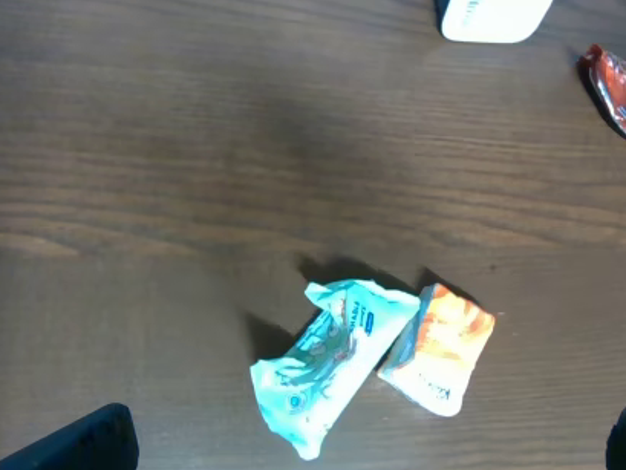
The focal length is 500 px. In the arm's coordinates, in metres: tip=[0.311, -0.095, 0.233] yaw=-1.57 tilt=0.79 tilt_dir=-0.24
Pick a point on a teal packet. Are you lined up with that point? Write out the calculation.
Teal packet: at (328, 363)
Going straight down, the gripper lands at: (284, 418)
Error right in the image ≈ 0.024 m
Error up in the image ≈ 0.032 m
Image right, in the arm's axes = (cos(yaw), sin(yaw)) = (cos(-1.57), sin(-1.57)) = (0.001, -1.000)
Image up, in the arm's axes = (-sin(yaw), cos(yaw)) = (1.000, 0.001)
Move = error right × image right + error up × image up = 0.024 × (0.001, -1.000) + 0.032 × (1.000, 0.001) = (0.032, -0.024) m
Target = tip + move = (0.311, -0.095) + (0.032, -0.024) = (0.343, -0.119) m
Distance to move = √(0.032² + (-0.024)²) = 0.040 m
Lined up (within 0.02 m)? 0.040 ≥ 0.02, so no
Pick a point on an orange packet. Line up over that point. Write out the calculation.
Orange packet: at (441, 346)
Going straight down, the gripper lands at: (284, 418)
Error right in the image ≈ 0.098 m
Error up in the image ≈ 0.045 m
Image right, in the arm's axes = (cos(yaw), sin(yaw)) = (cos(-1.57), sin(-1.57)) = (0.001, -1.000)
Image up, in the arm's axes = (-sin(yaw), cos(yaw)) = (1.000, 0.001)
Move = error right × image right + error up × image up = 0.098 × (0.001, -1.000) + 0.045 × (1.000, 0.001) = (0.045, -0.098) m
Target = tip + move = (0.311, -0.095) + (0.045, -0.098) = (0.356, -0.193) m
Distance to move = √(0.045² + (-0.098)²) = 0.108 m
Already lined up (within 0.02 m)? 0.108 ≥ 0.02, so no
